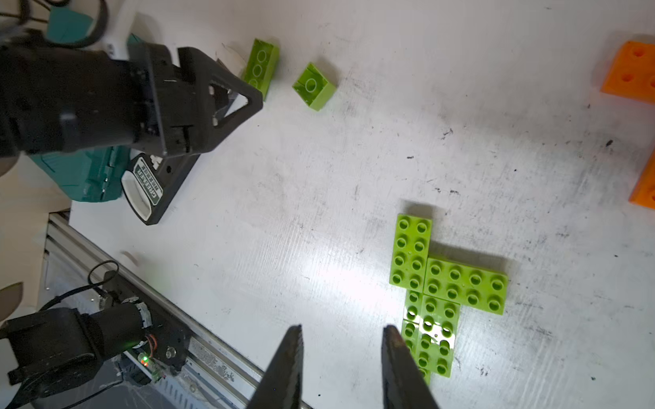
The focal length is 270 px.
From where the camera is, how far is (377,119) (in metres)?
0.265

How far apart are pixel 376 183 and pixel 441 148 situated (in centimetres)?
6.9

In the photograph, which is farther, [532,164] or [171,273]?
[171,273]

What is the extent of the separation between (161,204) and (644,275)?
518mm

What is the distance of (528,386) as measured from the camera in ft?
0.745

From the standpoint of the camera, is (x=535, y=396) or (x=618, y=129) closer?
(x=618, y=129)

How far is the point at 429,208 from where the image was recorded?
0.824 ft

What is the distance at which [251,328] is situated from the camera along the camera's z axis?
1.147 feet

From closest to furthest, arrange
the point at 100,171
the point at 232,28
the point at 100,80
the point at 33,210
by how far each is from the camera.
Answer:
the point at 100,80 < the point at 232,28 < the point at 100,171 < the point at 33,210

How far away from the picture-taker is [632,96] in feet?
0.565

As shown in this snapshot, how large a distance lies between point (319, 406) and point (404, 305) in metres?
0.158

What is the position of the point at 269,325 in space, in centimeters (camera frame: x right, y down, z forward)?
(-6.9, 13.6, 33.6)

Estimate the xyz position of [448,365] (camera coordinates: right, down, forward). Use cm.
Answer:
(10.9, 13.3, 23.8)

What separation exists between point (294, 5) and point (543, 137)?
282 mm

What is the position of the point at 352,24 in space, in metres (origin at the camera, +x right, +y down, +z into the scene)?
(0.027, -0.175, 0.269)

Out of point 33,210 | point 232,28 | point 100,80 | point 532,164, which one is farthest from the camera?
point 33,210

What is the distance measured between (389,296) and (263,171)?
19.6 cm

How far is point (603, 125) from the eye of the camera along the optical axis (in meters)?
0.192

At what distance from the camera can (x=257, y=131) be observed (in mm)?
327

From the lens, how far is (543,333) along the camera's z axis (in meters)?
0.219

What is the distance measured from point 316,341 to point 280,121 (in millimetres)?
239

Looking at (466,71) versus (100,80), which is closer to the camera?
(100,80)

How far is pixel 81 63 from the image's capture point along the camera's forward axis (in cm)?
17.4
